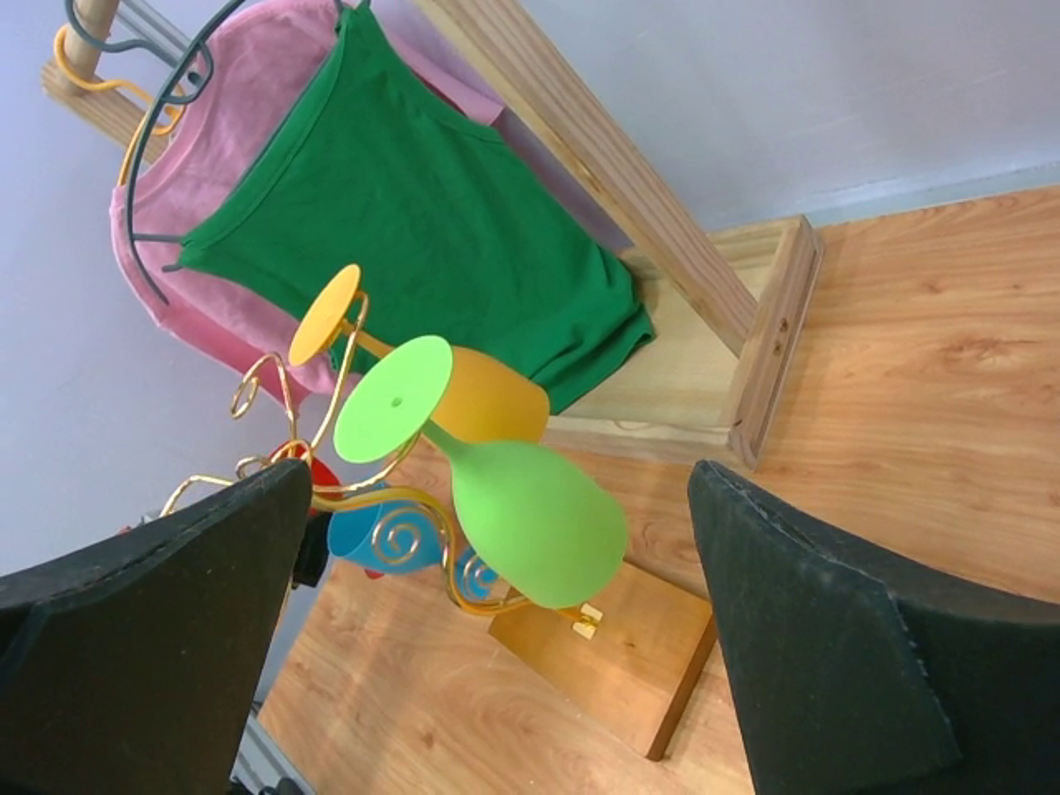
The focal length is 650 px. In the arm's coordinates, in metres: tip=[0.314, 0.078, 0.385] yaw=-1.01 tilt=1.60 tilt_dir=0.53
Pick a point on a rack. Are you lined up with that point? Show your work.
Rack: pixel (726, 293)
Spot straight below the gripper: (940, 777)
Offset right in the image ≈ -0.003 m
Offset up in the image ≈ 0.334 m
Image right, in the arm's axes = (cos(yaw), sin(yaw)) = (cos(-1.01), sin(-1.01)) = (0.532, -0.847)
Image up, in the arm's axes = (-sin(yaw), cos(yaw)) = (0.847, 0.532)
Move = offset right * image right + offset up * image up = -0.003 * (0.532, -0.847) + 0.334 * (0.847, 0.532) = (0.281, 0.180) m
New position = tip + move = (0.314, 0.078) + (0.281, 0.180) = (0.595, 0.258) m
Length of the move = sqrt(0.281^2 + 0.180^2) = 0.334 m
Lined up (within 0.02 m)? 0.334 >= 0.02, so no
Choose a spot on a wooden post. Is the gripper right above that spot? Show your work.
Wooden post: pixel (494, 33)
Spot straight below the gripper: (940, 777)
Offset right in the image ≈ -0.015 m
Offset up in the image ≈ 0.319 m
Image right, in the arm's axes = (cos(yaw), sin(yaw)) = (cos(-1.01), sin(-1.01)) = (0.532, -0.847)
Image up, in the arm's axes = (-sin(yaw), cos(yaw)) = (0.847, 0.532)
Move = offset right * image right + offset up * image up = -0.015 * (0.532, -0.847) + 0.319 * (0.847, 0.532) = (0.262, 0.182) m
New position = tip + move = (0.314, 0.078) + (0.262, 0.182) = (0.576, 0.260) m
Length of the move = sqrt(0.262^2 + 0.182^2) = 0.319 m
Lined up (within 0.02 m)? 0.319 >= 0.02, so no
